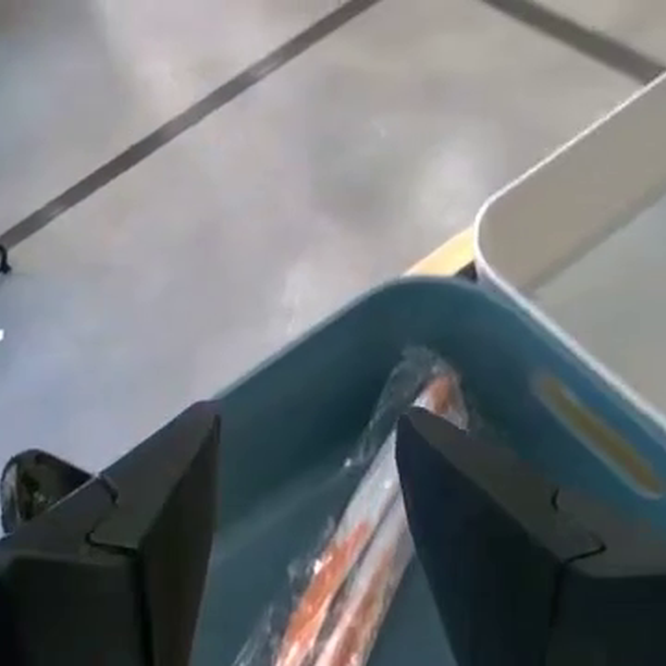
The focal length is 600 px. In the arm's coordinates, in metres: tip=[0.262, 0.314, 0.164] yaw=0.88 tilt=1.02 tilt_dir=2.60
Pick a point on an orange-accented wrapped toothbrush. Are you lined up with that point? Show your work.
Orange-accented wrapped toothbrush: at (372, 500)
Where the gripper would land if lowered straight down: (370, 599)
Error right in the picture ≈ 0.006 m
Error up in the picture ≈ 0.029 m
Picture right, in the arm's axes = (cos(yaw), sin(yaw)) = (cos(0.88), sin(0.88)) = (0.637, 0.771)
Picture up, in the arm's axes = (-sin(yaw), cos(yaw)) = (-0.771, 0.637)
Move = error right × picture right + error up × picture up = 0.006 × (0.637, 0.771) + 0.029 × (-0.771, 0.637) = (-0.019, 0.023) m
Target = tip + move = (0.262, 0.314) + (-0.019, 0.023) = (0.243, 0.337) m
Distance to move = √((-0.019)² + 0.023²) = 0.030 m
Lined up (within 0.02 m)? 0.030 ≥ 0.02, so no
